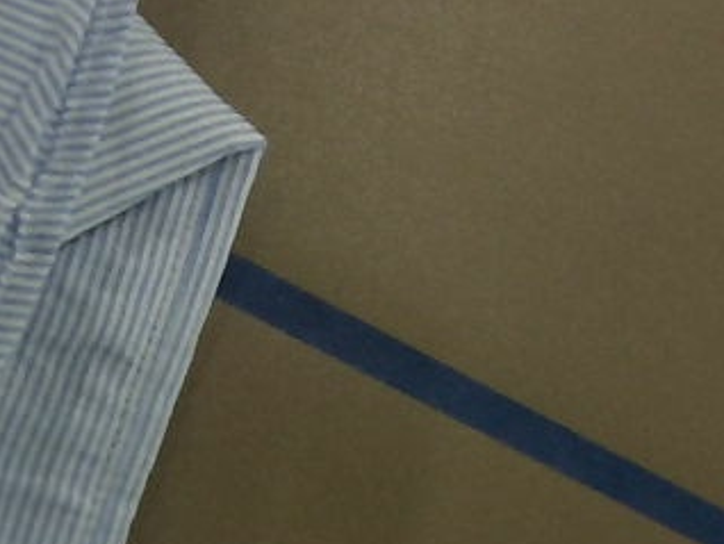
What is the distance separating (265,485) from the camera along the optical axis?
0.679ft

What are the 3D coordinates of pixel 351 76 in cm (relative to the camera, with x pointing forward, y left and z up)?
(22.8, 0.2, 4.1)

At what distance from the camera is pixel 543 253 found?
242mm

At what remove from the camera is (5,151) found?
0.187 meters

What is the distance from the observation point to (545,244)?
243 mm

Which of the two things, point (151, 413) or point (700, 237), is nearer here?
point (151, 413)

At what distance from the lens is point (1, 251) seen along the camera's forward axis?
0.184 metres

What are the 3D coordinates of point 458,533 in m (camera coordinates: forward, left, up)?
(0.223, -0.021, -0.056)

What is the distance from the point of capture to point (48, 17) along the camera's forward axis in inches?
7.77

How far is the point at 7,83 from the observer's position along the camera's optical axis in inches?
7.51

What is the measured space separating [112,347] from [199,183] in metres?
0.036

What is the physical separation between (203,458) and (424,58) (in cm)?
9.9

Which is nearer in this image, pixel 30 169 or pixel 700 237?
pixel 30 169

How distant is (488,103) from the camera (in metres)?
0.241

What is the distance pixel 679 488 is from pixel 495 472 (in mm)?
49

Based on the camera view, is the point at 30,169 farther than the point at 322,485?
No

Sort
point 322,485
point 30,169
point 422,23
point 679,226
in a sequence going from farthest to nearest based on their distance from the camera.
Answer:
point 679,226
point 422,23
point 322,485
point 30,169

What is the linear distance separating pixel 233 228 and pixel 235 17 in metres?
0.046

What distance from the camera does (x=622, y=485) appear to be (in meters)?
0.242

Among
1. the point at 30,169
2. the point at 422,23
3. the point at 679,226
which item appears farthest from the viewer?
the point at 679,226

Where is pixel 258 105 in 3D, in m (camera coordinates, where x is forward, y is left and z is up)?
(0.218, 0.021, 0.034)

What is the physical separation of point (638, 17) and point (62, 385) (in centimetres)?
16.3

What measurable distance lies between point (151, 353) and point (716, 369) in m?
0.138
